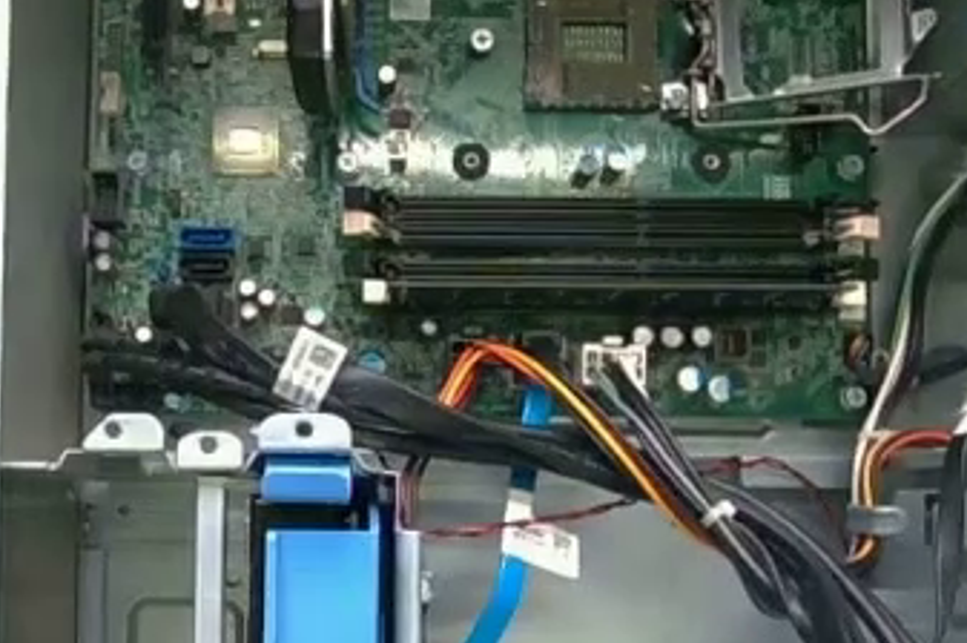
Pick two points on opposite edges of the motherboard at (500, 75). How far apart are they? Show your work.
True size ≈ 22.3 cm
Endpoints: (99, 65), (828, 84)
Size in pixels = √((828 − 99)² + (84 − 65)²) = 729 px
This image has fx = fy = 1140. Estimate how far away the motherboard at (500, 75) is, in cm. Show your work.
Depth = focal length × true size / size in pixels = 1140 × 22.3 / 729 = 34.9 cm
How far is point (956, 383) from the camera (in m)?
0.357
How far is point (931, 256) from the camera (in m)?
0.346
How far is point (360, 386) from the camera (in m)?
0.288
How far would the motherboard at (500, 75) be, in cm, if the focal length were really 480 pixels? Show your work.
Depth = focal length × true size / size in pixels = 480 × 22.3 / 729 = 14.7 cm
